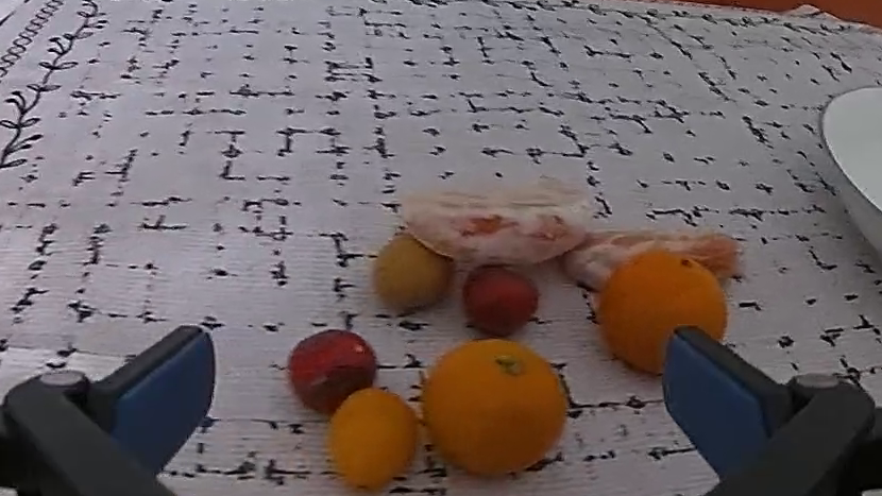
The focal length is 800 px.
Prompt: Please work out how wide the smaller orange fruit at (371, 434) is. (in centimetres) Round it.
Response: 2 cm

